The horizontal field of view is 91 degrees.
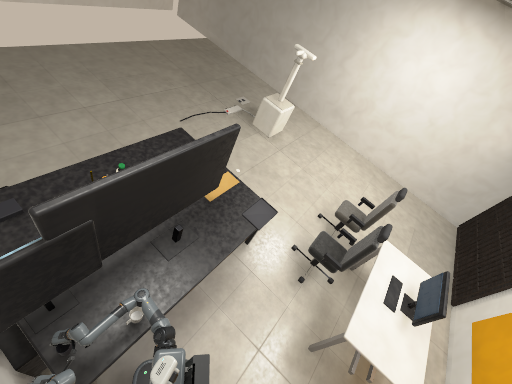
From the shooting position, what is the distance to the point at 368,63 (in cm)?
519.2

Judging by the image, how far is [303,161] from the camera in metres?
5.11

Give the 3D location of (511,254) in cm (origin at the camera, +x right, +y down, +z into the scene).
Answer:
(373.9, 91.5, 367.0)

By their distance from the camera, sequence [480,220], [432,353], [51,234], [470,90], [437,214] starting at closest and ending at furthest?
[51,234] < [432,353] < [470,90] < [480,220] < [437,214]

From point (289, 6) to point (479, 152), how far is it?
4.94 metres

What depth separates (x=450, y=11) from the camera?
13.697 ft

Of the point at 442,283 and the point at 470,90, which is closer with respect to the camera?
the point at 442,283

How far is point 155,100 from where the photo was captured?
465.0 centimetres

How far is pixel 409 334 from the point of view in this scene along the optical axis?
8.260 feet

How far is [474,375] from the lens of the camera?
9.619 feet

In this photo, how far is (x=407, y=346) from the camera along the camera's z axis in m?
2.42

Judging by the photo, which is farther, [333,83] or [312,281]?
[333,83]

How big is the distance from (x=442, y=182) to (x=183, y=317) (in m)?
5.70

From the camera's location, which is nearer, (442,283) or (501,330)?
(442,283)

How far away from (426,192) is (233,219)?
507.8 cm

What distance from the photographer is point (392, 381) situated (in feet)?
7.10

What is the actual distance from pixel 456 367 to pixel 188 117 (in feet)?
17.87

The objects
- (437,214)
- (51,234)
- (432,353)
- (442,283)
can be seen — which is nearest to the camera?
(51,234)

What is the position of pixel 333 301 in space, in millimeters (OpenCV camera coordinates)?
(1031, 1456, 3335)

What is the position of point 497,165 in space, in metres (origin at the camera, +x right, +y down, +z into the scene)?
(4.534, -0.497, 4.708)

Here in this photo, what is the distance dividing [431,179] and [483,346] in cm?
337.9

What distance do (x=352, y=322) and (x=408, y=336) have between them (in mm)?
649

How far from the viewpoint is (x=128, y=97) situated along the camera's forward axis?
4436 millimetres
